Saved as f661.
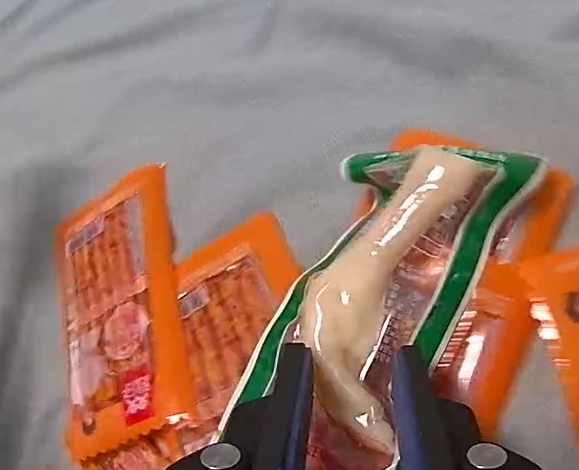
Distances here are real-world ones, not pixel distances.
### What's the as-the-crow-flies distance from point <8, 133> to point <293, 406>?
My estimate is 34.1 cm.

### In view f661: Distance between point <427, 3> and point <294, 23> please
Somewhere around 7.2 cm.

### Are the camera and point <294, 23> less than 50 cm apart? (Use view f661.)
Yep.

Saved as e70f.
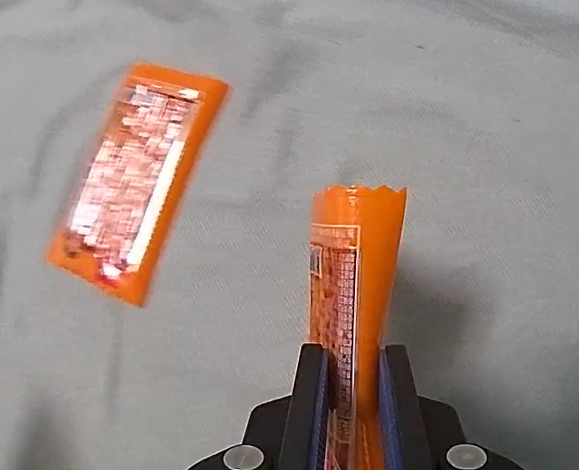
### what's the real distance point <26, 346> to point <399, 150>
Roughly 18.6 cm.

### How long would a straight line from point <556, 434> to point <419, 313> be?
I'd say 6.1 cm.

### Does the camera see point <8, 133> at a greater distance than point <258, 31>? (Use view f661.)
Yep.

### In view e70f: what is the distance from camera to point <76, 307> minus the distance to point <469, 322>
Just about 5.4 cm.

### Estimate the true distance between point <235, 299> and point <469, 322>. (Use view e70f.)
Estimated: 8.3 cm.

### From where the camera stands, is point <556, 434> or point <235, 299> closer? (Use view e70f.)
Point <556, 434> is closer.

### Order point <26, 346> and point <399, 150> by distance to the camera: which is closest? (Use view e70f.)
Should be point <399, 150>.

